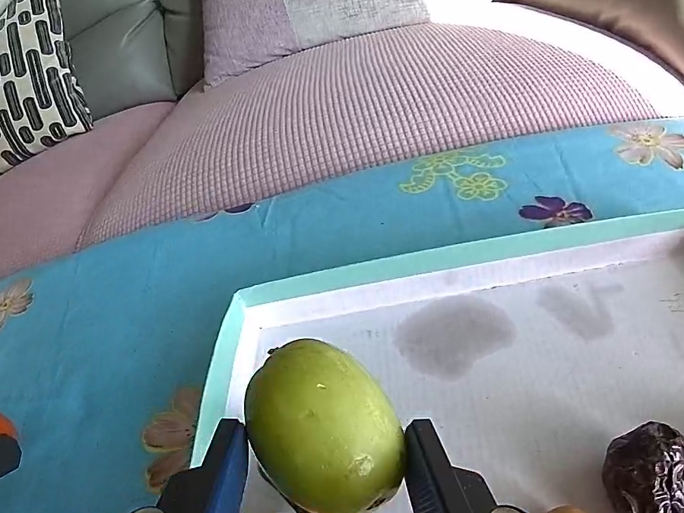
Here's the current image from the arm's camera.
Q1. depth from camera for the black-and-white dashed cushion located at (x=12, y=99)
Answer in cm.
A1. 70.8 cm from the camera.

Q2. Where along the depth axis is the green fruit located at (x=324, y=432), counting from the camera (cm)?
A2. I'd say 10.7 cm.

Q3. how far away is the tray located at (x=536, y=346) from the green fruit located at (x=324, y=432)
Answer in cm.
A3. Just about 14.8 cm.

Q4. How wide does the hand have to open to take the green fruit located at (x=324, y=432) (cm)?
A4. I'd estimate 3.5 cm.

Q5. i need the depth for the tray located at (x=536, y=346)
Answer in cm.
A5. Somewhere near 21.1 cm.

